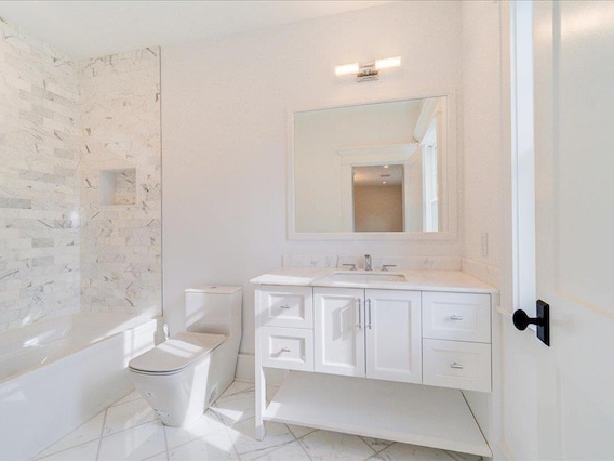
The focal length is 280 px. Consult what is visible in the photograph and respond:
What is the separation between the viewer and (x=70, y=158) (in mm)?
2609

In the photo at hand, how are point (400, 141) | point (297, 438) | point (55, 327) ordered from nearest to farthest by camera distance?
point (297, 438), point (400, 141), point (55, 327)

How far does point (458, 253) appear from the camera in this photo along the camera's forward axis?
1835 mm

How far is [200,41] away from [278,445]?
2934mm

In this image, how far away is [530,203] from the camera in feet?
3.50

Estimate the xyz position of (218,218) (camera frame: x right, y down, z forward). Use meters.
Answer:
(-0.71, -0.10, 2.31)

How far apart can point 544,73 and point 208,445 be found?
2161 millimetres

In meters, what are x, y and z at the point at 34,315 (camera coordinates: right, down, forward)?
(-2.17, 0.68, 2.32)

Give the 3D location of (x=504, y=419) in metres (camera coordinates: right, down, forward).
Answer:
(0.91, 0.86, 1.28)

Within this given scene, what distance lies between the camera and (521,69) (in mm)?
1083

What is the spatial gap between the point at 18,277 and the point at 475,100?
343 centimetres

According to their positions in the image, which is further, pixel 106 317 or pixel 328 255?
pixel 106 317

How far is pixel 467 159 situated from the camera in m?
1.74

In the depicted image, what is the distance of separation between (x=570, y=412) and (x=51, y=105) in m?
3.65

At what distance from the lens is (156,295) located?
2.45 meters

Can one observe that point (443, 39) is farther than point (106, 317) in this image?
No

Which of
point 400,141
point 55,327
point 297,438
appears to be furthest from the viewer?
point 55,327

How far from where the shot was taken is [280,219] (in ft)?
7.10

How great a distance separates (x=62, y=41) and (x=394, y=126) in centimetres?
282

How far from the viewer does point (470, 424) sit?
1.47 meters

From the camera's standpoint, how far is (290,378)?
1942 mm

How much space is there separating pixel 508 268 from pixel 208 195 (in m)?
2.06

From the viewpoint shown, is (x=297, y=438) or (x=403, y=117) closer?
(x=297, y=438)
